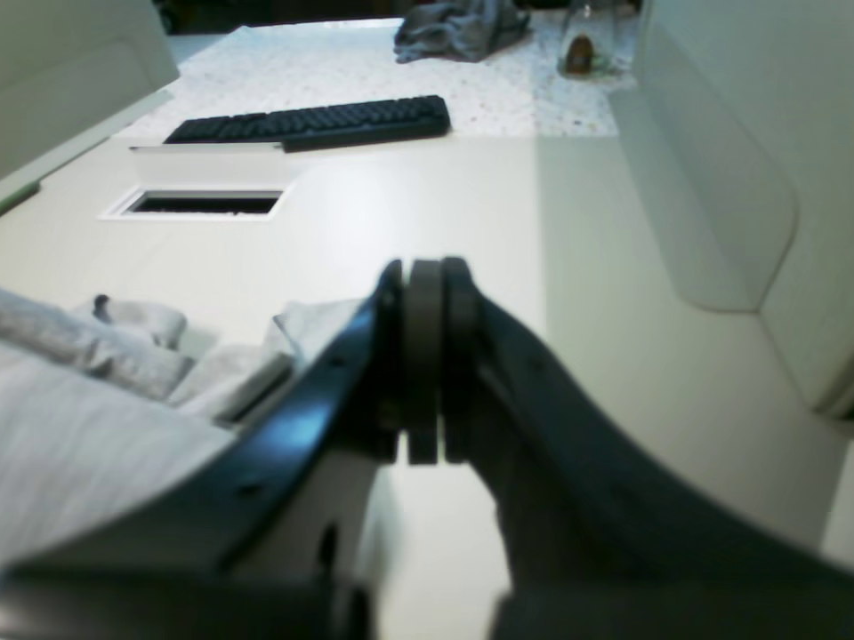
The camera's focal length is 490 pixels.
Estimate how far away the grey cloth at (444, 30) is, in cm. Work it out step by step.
True size ≈ 25.7 cm
Endpoints: (397, 31), (525, 30)
Size in the image = √((525 − 397)² + (31 − 30)²) = 128 px
Distance from the camera = focal length × true size / size in the image = 490 × 25.7 / 128 = 98.4 cm
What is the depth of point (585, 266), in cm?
46.1
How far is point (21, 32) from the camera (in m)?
0.667
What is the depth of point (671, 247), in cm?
47.0
